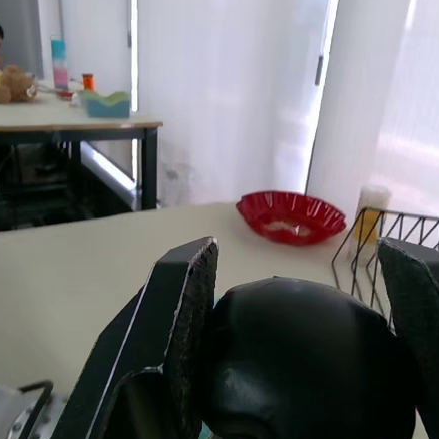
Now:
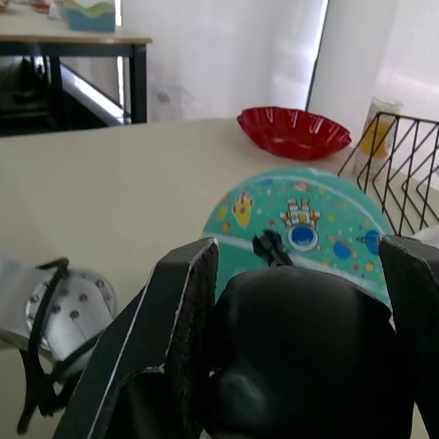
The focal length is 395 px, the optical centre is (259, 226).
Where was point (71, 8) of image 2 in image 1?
[91, 98]
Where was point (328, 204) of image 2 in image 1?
hidden
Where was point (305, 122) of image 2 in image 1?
[302, 206]
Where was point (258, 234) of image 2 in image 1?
hidden
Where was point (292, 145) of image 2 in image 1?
[287, 232]
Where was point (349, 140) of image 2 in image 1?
[343, 225]
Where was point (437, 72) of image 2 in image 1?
[424, 160]
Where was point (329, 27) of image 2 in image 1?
[323, 117]
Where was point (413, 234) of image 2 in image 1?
hidden
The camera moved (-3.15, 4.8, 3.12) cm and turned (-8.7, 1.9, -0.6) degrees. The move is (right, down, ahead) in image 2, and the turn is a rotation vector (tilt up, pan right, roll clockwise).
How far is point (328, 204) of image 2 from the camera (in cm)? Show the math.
Same point in image 1: hidden, so can't triangulate
Depth by eye ≈ 29.1 cm
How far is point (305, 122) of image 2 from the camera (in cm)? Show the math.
Same point in image 1: (302, 206)
Lens distortion: small
Corrected for the turn = (302, 206) rotated by (8.7, -1.9, 0.6) degrees = (290, 145)
Parallax in y = 145 - 122 = 23 px
Pixels from centre = 145 - 226 = -81 px
Depth = (focal length * move down - pixels from centre * move ahead) / parallax = (395 * 4.8 - (-81) * 3.12) / 23 = (1896 - (-252.72)) / 23 = 2148.72 / 23 = 93.4 cm
